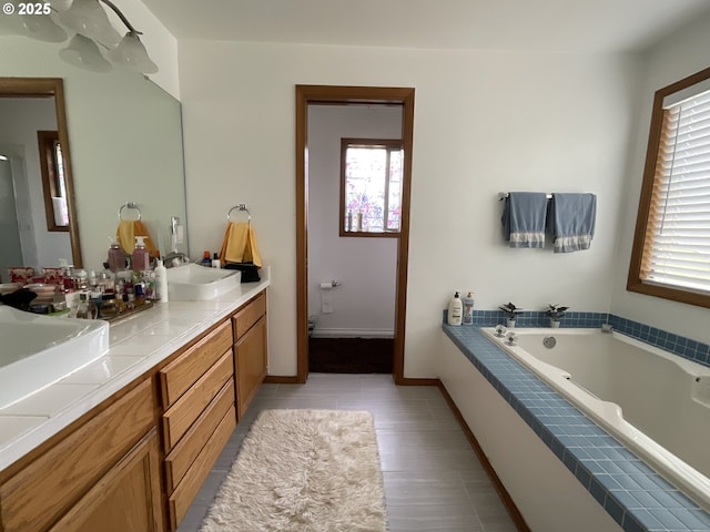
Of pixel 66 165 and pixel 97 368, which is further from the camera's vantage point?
pixel 66 165

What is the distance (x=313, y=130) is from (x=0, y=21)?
91.9 inches

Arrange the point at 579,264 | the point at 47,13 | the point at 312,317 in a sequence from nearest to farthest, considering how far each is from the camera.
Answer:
the point at 47,13, the point at 579,264, the point at 312,317

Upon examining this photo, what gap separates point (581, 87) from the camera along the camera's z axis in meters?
2.08

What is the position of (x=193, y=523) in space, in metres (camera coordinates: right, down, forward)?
(-0.68, 1.09, 1.25)

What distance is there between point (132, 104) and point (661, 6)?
2.93m

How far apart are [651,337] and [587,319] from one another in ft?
1.23

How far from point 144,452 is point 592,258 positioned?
113 inches

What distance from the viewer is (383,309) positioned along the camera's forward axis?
11.1ft

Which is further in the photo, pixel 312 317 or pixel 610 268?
pixel 312 317

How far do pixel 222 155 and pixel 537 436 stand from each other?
2391 millimetres

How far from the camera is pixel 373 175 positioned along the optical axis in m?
3.24

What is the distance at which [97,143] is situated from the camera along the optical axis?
1.38 m

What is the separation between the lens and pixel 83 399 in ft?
2.23

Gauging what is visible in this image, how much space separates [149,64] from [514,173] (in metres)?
2.26

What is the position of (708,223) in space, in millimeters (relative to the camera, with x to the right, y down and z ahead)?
(2004, -242, 1677)

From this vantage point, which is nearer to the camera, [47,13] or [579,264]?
[47,13]

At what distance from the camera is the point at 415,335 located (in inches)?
89.7

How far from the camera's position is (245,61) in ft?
6.63

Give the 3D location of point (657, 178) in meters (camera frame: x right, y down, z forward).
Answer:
(2.04, -0.59, 1.99)

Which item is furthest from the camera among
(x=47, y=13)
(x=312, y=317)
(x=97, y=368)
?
(x=312, y=317)

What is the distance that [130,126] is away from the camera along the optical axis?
1.61m

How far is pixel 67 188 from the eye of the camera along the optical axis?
1243 mm
